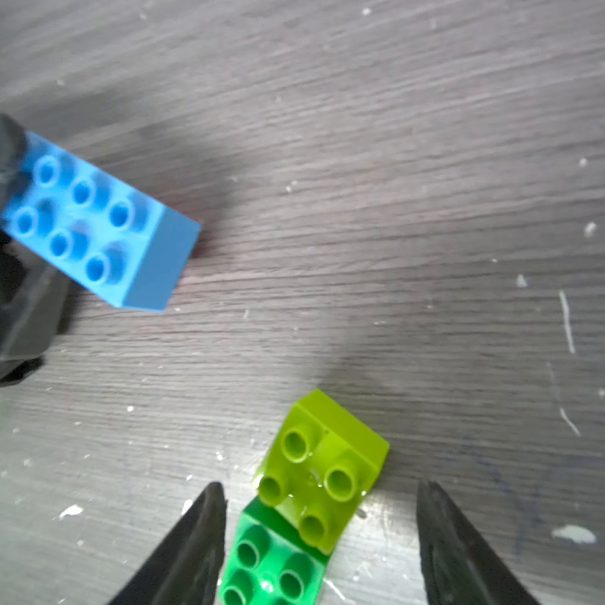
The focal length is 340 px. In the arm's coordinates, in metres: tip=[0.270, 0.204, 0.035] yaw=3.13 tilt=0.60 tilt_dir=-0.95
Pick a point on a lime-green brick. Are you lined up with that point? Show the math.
Lime-green brick: at (326, 467)
Where the gripper would land if lowered vertically: (336, 498)
Gap right in the picture ~ -0.003 m
Gap up in the picture ~ 0.007 m
Picture right, in the arm's axes = (cos(yaw), sin(yaw)) = (cos(3.13), sin(3.13)) = (-1.000, 0.012)
Picture up, in the arm's axes = (-sin(yaw), cos(yaw)) = (-0.012, -1.000)
Move = gap right * picture right + gap up * picture up = -0.003 * (-1.000, 0.012) + 0.007 * (-0.012, -1.000) = (0.003, -0.007) m
Goal = tip + move = (0.270, 0.204) + (0.003, -0.007) = (0.273, 0.197) m
Distance to move = sqrt(0.003**2 + (-0.007)**2) = 0.008 m
Lined up (within 0.02 m)? 0.008 < 0.02, so yes
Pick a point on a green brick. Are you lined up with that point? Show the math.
Green brick: at (268, 562)
Where the gripper would land if lowered vertically: (336, 498)
Gap right in the picture ~ -0.023 m
Gap up in the picture ~ -0.023 m
Picture right, in the arm's axes = (cos(yaw), sin(yaw)) = (cos(3.13), sin(3.13)) = (-1.000, 0.012)
Picture up, in the arm's axes = (-sin(yaw), cos(yaw)) = (-0.012, -1.000)
Move = gap right * picture right + gap up * picture up = -0.023 * (-1.000, 0.012) + (-0.023) * (-0.012, -1.000) = (0.023, 0.023) m
Goal = tip + move = (0.270, 0.204) + (0.023, 0.023) = (0.293, 0.227) m
Distance to move = sqrt(0.023**2 + 0.023**2) = 0.033 m
Lined up (within 0.02 m)? 0.033 >= 0.02, so no
